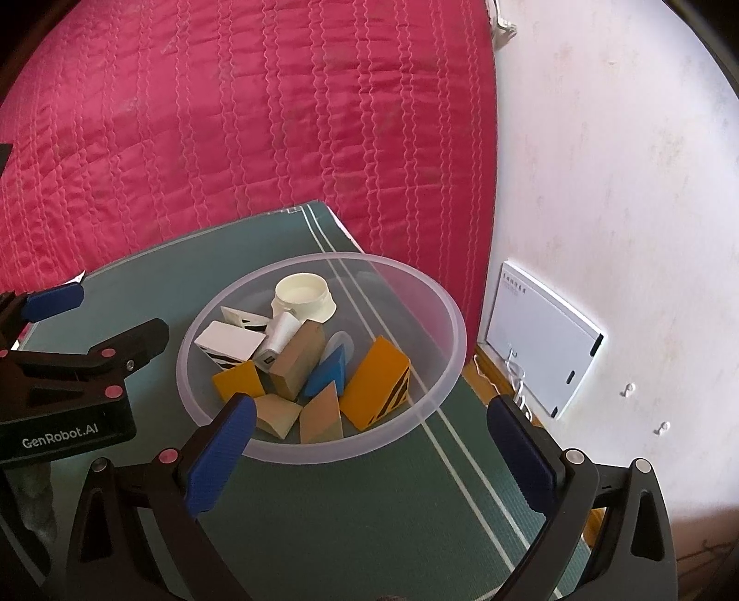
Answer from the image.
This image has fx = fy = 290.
The camera depth at the green mat seen at (370, 499) is 139 mm.
In the depth comparison of the blue wedge seen at (326, 372) and the cream round lid seen at (303, 296), the closer one is the blue wedge.
In camera coordinates, the white charger seen at (280, 340) has a depth of 207 mm.
The surface at (264, 382) has a depth from the camera of 193 mm.
When the white flat box seen at (541, 342) and the white block seen at (227, 342) are compared by camera distance, the farther is the white flat box.
The z-distance from the camera to the surface at (602, 235) is 453 mm.
The distance from the green mat seen at (370, 499) to the blue wedge seen at (326, 372) is 87 mm.
